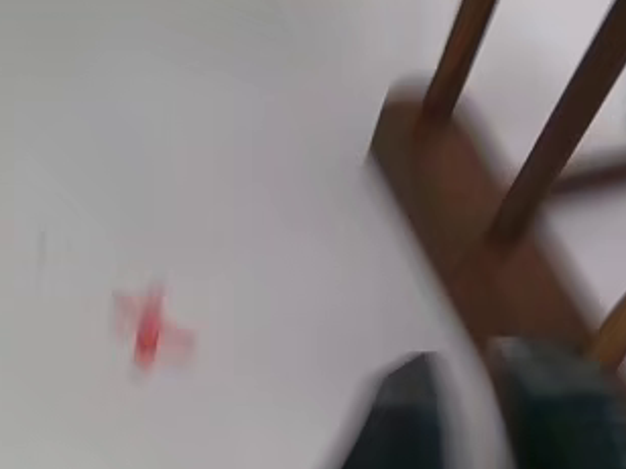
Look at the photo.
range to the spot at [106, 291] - 0.171 meters
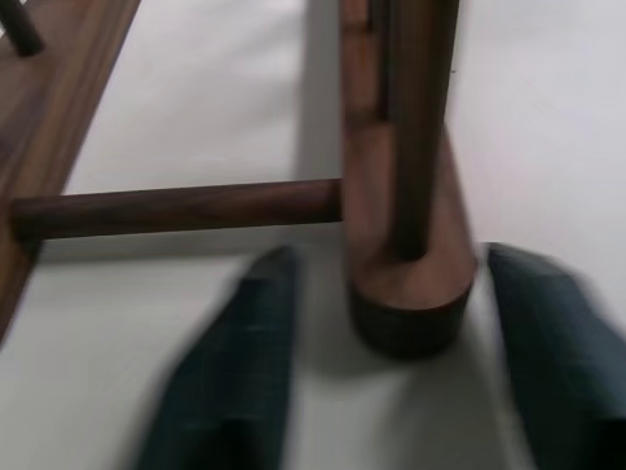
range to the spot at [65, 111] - 0.152 meters
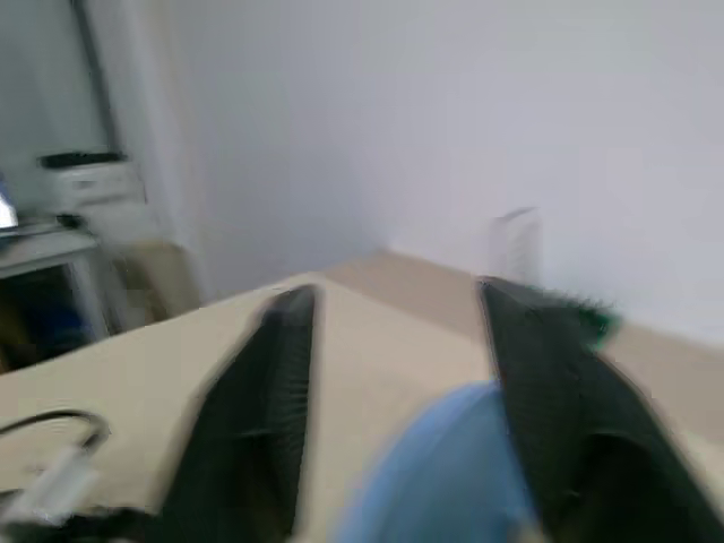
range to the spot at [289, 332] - 0.075 meters
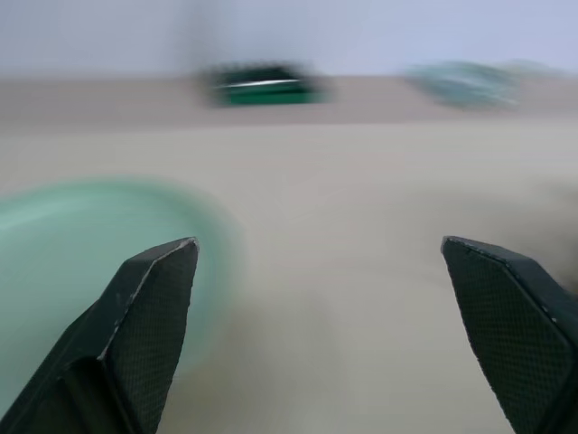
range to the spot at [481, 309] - 0.083 meters
